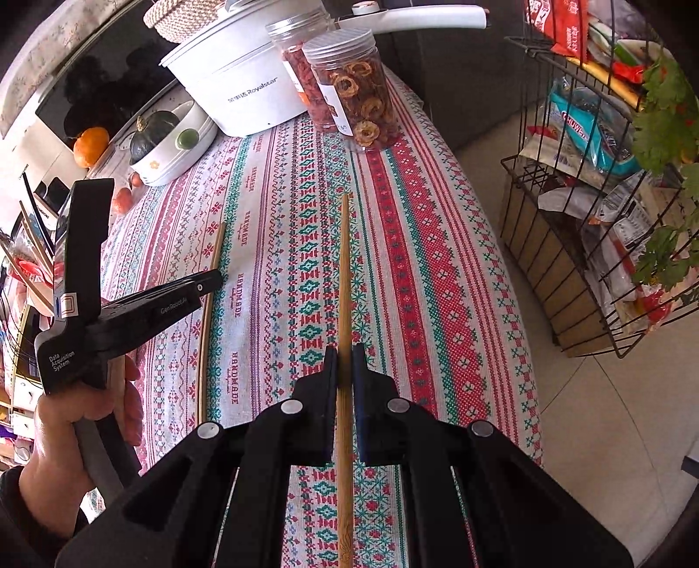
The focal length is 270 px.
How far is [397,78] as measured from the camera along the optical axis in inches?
11.66

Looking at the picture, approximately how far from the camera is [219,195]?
0.28 m

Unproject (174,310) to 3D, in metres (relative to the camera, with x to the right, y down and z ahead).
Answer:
(-0.106, 0.013, 0.143)

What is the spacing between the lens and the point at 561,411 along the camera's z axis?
324mm

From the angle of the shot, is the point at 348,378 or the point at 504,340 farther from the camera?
the point at 504,340

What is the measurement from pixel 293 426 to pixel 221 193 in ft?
0.97

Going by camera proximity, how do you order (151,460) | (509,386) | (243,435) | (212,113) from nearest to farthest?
(243,435), (509,386), (151,460), (212,113)

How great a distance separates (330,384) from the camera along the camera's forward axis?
0.281ft

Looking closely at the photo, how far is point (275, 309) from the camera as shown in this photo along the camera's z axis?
199 millimetres

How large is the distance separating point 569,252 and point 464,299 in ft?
0.70

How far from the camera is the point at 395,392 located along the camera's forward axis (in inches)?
3.26

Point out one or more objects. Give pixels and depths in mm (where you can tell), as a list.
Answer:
- wire rack (589, 218)
- darker bamboo chopstick (344, 261): 156 mm

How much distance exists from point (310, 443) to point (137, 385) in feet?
0.92

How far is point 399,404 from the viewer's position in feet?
0.25

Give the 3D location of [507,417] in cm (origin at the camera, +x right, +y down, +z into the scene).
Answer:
(9.2, 7.3, 12.0)

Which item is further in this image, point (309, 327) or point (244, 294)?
point (244, 294)

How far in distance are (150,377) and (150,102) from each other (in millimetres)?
560

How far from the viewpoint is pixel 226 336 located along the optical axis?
0.20 m
